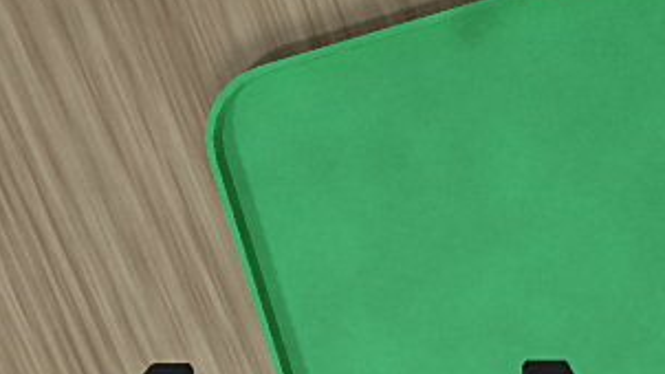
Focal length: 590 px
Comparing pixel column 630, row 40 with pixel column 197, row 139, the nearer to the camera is pixel column 630, row 40.
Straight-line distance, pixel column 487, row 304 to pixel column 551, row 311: 1 in.
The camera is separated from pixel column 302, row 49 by 10 in.
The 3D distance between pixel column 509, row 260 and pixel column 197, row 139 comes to 6 in.
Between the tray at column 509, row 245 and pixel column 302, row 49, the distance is 5 in.
